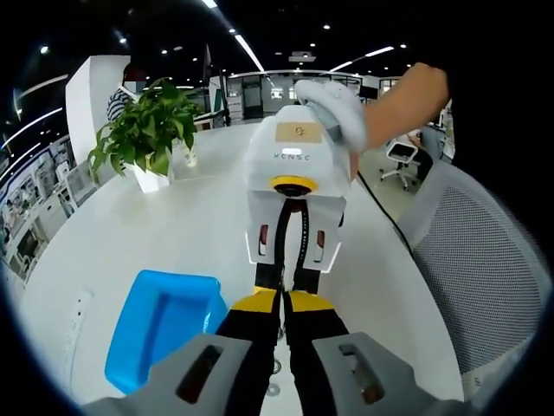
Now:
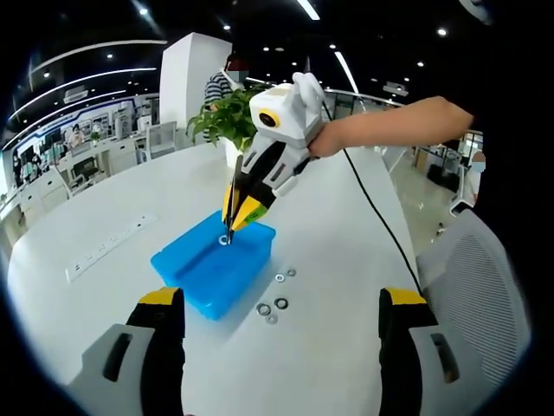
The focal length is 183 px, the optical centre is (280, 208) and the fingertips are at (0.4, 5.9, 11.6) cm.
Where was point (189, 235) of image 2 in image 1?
[126, 312]
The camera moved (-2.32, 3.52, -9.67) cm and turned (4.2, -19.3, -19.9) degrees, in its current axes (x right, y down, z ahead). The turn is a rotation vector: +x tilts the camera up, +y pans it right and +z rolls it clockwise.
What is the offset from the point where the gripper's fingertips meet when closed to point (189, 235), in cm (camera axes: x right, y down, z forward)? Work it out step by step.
Same point in image 1: (126, 312)
Lens distortion: too large to triangulate
Depth by eye ~ 26.6 cm
Right of the camera ~ -14.7 cm
Down from the camera ~ 4.3 cm
From the fingertips = (right, down, depth) - fingertips = (-14.7, 4.3, 26.6) - (0.4, 5.9, 11.6) = (-15.1, -1.6, 15.0) cm
Between the fingers? no
